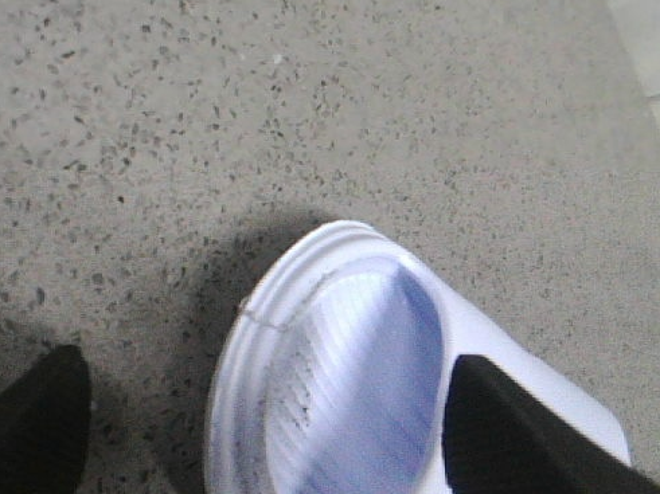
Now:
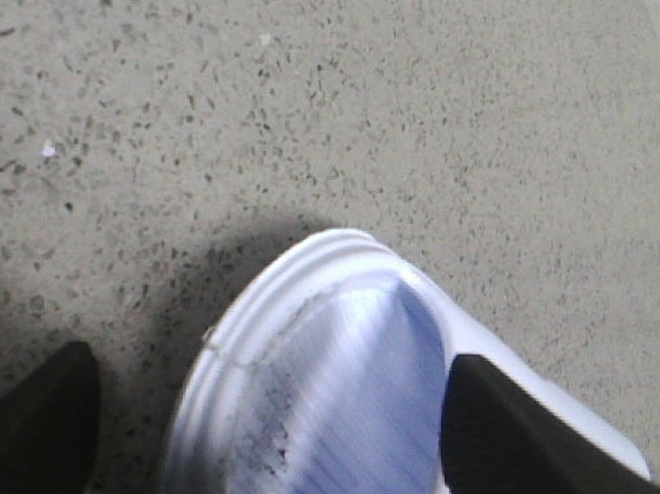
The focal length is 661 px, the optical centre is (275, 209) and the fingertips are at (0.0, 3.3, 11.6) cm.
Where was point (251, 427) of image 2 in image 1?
[281, 382]
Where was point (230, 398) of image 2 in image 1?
[266, 352]
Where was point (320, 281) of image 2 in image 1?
[334, 260]
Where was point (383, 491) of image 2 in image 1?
[389, 452]
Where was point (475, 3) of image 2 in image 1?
[458, 26]
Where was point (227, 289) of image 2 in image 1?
[250, 273]
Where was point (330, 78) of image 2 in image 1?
[332, 92]
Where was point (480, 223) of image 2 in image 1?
[468, 222]
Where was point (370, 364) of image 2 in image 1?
[375, 338]
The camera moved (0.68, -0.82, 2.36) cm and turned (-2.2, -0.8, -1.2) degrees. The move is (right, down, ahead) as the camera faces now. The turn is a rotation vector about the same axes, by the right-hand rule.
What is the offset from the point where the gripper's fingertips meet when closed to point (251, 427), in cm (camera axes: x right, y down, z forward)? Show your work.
Same point in image 1: (281, 382)
Lens distortion: small
Without the rotation = (281, 382) rotated by (2.2, 0.8, 1.2) degrees = (287, 355)
Shift in y = 355 - 427 = -72 px
Pixels from centre = 355 - 209 = 146 px
Depth = (focal length × move down - pixels from centre × move ahead) / shift = (661 × (-0.82) - 146 × 2.36) / (-72) = (-542.02 - 344.56) / (-72) = -886.58 / (-72) = 12.3 cm
Right of the camera = (x - centre x) × depth / focal length = (251 - 275) × 12.3 / 661 = -0.4 cm
Down from the camera = (y - centre y) × depth / focal length = (427 - 209) × 12.3 / 661 = 4.1 cm
Offset = (right, down, depth) - fingertips = (-0.4, 4.1, 12.3) - (0.0, 3.3, 11.6) = (-0.4, 0.8, 0.7) cm
Would closing now pinch that exact spot? yes
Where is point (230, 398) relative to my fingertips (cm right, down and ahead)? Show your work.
Same point in image 1: (266, 352)
Lens distortion: small
Without the rotation = (266, 352) rotated by (2.2, 0.8, 1.2) degrees = (273, 326)
Shift in y = 326 - 398 = -72 px
Pixels from centre = 326 - 209 = 117 px
Depth = (focal length × move down - pixels from centre × move ahead) / shift = (661 × (-0.82) - 117 × 2.36) / (-72) = (-542.02 - 276.12) / (-72) = -818.14 / (-72) = 11.4 cm
Right of the camera = (x - centre x) × depth / focal length = (230 - 275) × 11.4 / 661 = -0.8 cm
Down from the camera = (y - centre y) × depth / focal length = (398 - 209) × 11.4 / 661 = 3.3 cm
Offset = (right, down, depth) - fingertips = (-0.8, 3.3, 11.4) - (0.0, 3.3, 11.6) = (-0.8, 0.0, -0.2) cm
Would closing now pinch that exact spot? yes
